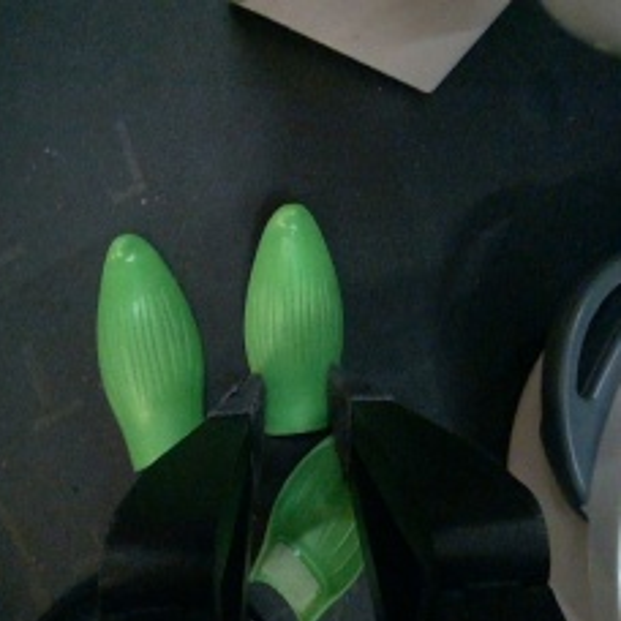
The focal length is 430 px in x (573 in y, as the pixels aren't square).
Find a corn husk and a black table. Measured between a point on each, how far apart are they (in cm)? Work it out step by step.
Corn husk: at (298, 306), depth: about 13.1 cm
Black table: at (36, 137), depth: about 13.8 cm
Offset in the image plane: about 9.4 cm
Depth offset = 13.8 - 13.1 = 0.7 cm
Straight-line distance = sqrt(offset in the image plane^2 + depth offset^2) = sqrt(9.4^2 + 0.7^2) = 9.4 cm
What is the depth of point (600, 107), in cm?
15.6
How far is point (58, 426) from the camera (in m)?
0.14
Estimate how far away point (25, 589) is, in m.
0.14
